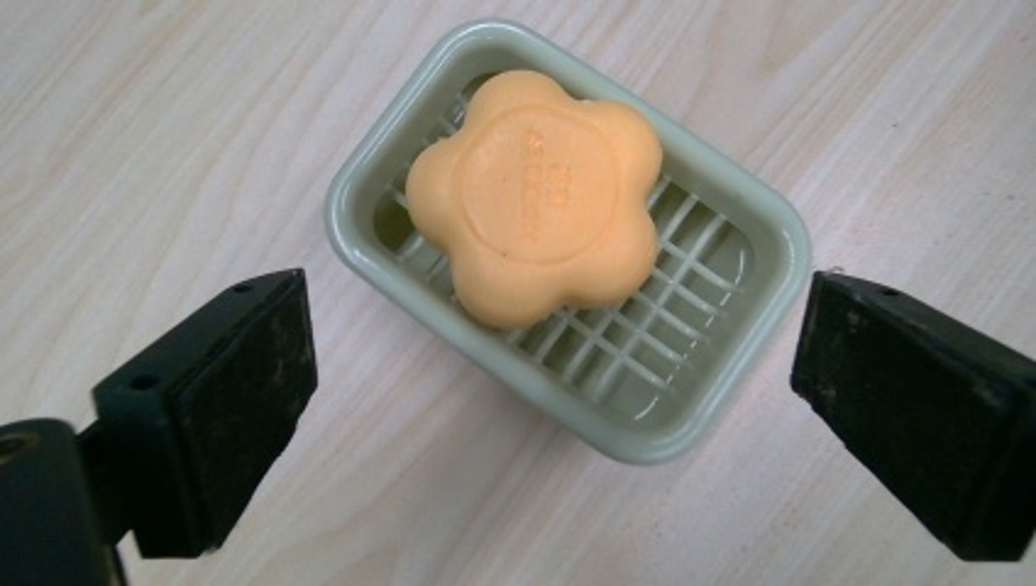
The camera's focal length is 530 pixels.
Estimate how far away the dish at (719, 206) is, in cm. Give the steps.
Real size: about 12.2 cm
Edge pixels: (387, 110), (747, 363)
Size in pixels = sqrt((747 - 387)^2 + (363 - 110)^2) = 440 px
Distance from the camera = focal length * real size / size in pixels = 530 * 12.2 / 440 = 14.7 cm
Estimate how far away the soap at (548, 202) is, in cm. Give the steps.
Real size: about 6.0 cm
Edge pixels: (482, 87), (607, 305)
Size in pixels = sqrt((607 - 482)^2 + (305 - 87)^2) = 251 px
Distance from the camera = focal length * real size / size in pixels = 530 * 6.0 / 251 = 12.7 cm
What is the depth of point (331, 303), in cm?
17.7
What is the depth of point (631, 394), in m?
0.151
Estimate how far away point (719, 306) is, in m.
0.154
